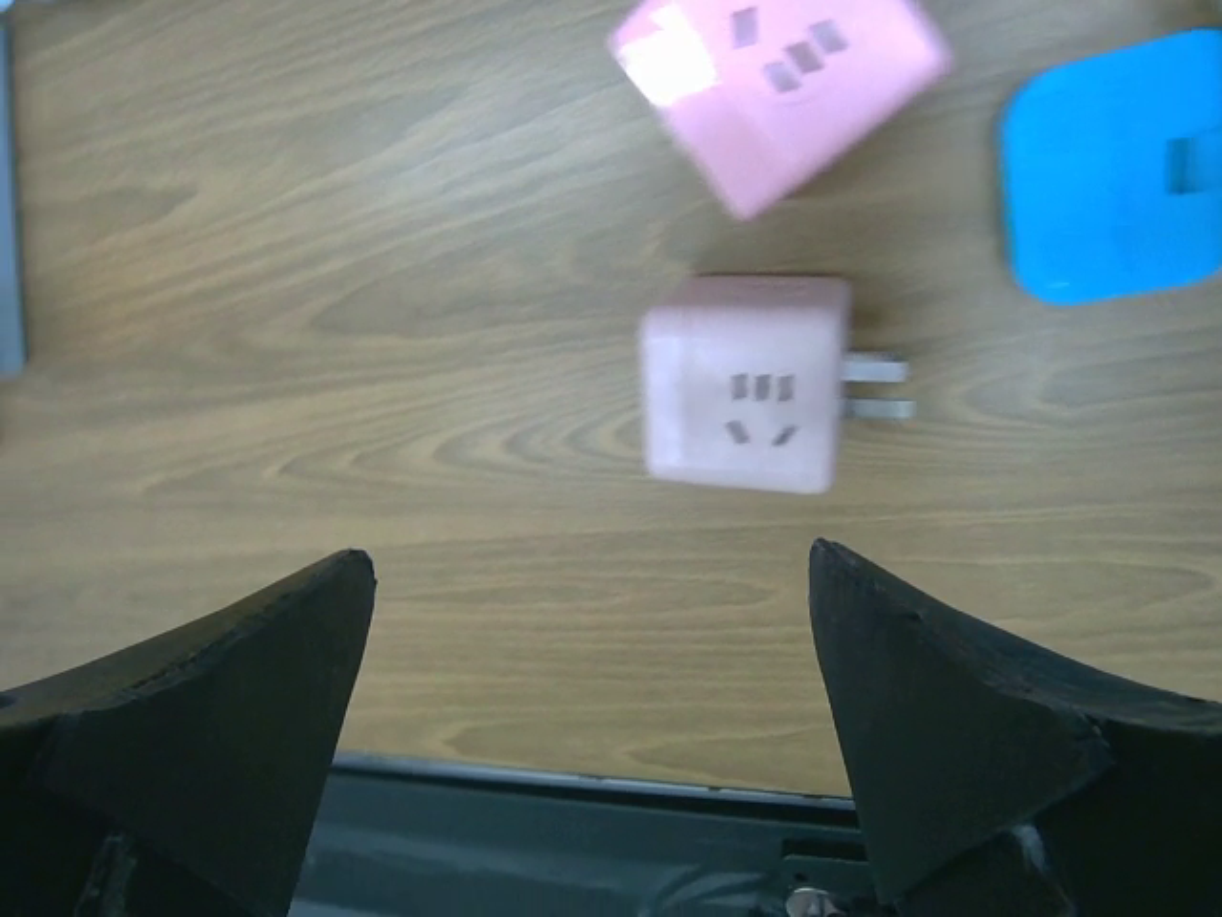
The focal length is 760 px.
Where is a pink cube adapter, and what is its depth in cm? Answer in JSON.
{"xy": [749, 367], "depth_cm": 20.9}
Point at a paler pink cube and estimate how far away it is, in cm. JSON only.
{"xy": [766, 86], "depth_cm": 17.6}
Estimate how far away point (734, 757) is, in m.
0.353
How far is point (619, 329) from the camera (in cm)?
27.9
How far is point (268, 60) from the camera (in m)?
0.277
